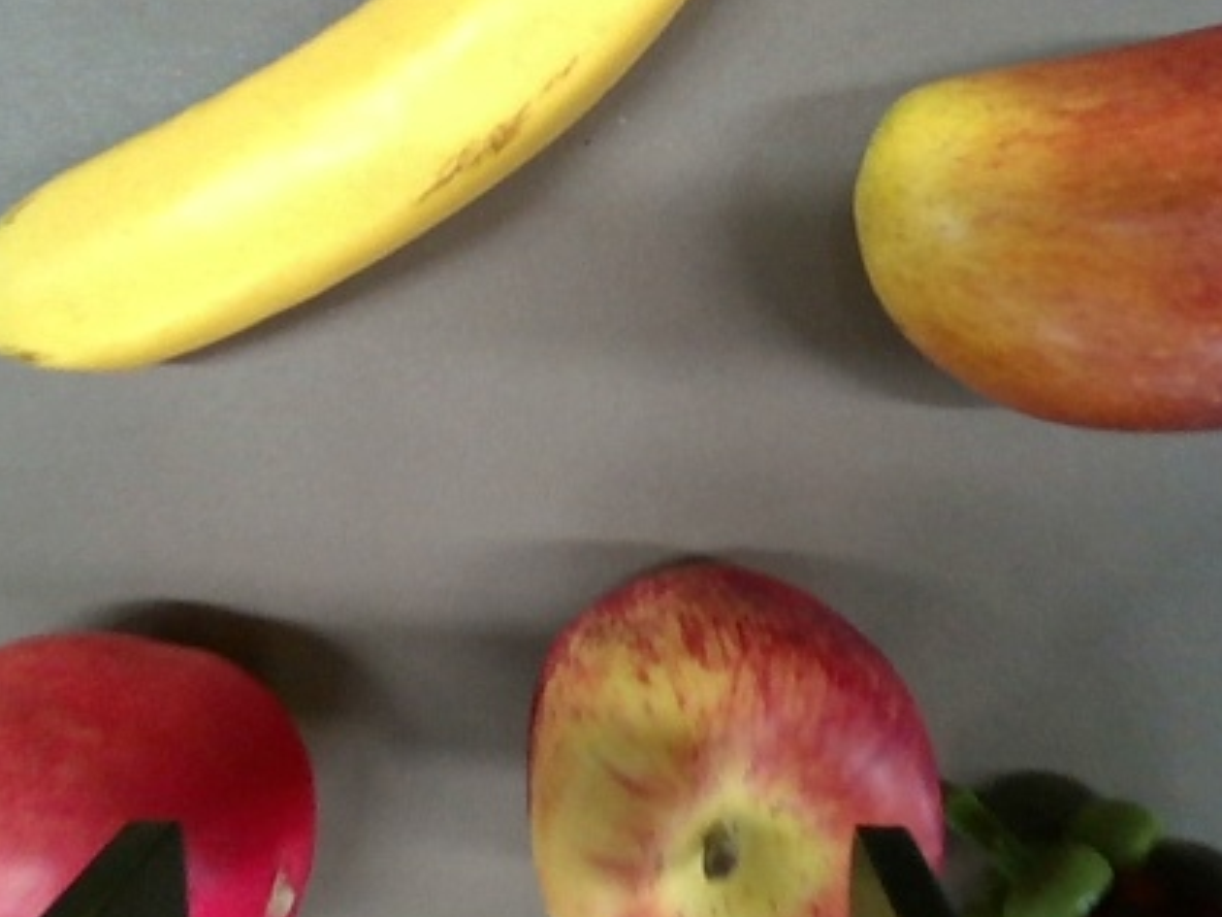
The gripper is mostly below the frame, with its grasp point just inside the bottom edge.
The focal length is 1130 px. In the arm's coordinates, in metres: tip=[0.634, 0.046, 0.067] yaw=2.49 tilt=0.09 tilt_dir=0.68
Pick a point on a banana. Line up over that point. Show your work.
Banana: at (266, 193)
Where the gripper would land: (524, 840)
Gap right in the picture: about -0.039 m
Gap up in the picture: about 0.101 m
Picture right, in the arm's axes = (cos(yaw), sin(yaw)) = (cos(2.49), sin(2.49)) = (-0.795, 0.606)
Picture up, in the arm's axes = (-sin(yaw), cos(yaw)) = (-0.606, -0.795)
Move = gap right * picture right + gap up * picture up = -0.039 * (-0.795, 0.606) + 0.101 * (-0.606, -0.795) = (-0.030, -0.104) m
New position = tip + move = (0.634, 0.046) + (-0.030, -0.104) = (0.604, -0.058) m
Length of the move = sqrt((-0.030)^2 + (-0.104)^2) = 0.108 m
Lined up already (within 0.02 m)? 0.108 >= 0.02, so no
